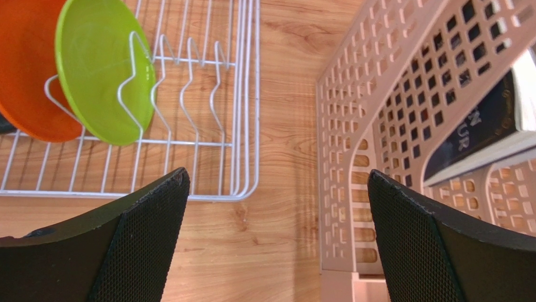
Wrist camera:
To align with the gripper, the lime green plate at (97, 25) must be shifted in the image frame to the right.
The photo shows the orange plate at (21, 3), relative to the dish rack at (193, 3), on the left.
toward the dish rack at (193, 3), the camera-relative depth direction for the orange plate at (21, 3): farther
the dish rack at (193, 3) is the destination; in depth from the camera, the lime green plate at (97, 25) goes farther
